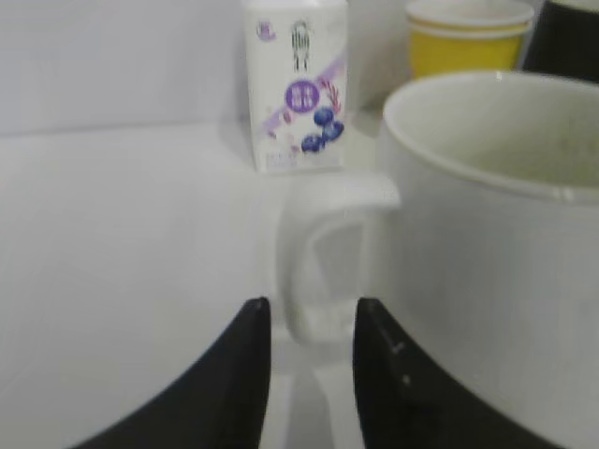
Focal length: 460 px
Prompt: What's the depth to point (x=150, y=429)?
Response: 6 cm

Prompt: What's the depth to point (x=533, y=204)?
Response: 9 cm

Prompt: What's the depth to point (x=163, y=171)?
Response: 28 cm

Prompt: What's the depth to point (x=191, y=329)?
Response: 18 cm

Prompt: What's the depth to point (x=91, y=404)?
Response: 15 cm

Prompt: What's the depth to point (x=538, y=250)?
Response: 9 cm

